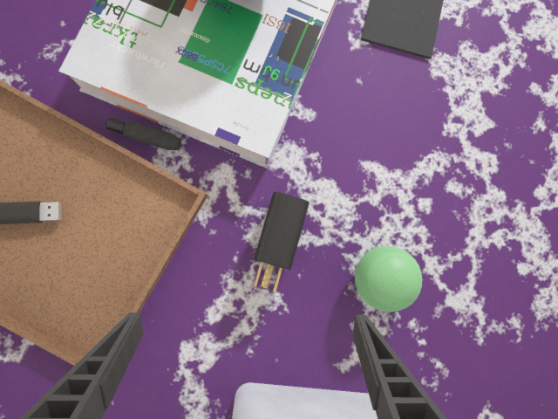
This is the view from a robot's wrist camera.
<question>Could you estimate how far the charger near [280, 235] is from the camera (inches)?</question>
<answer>Roughly 9.1 inches.</answer>
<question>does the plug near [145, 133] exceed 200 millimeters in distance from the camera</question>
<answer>Yep.</answer>
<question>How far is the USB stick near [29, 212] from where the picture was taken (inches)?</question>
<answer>Roughly 9.7 inches.</answer>
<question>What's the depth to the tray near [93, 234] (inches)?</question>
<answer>Roughly 10.1 inches.</answer>
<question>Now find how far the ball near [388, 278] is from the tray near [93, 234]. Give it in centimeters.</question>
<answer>Roughly 19.7 centimeters.</answer>
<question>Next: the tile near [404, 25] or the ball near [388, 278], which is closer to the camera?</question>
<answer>The ball.</answer>
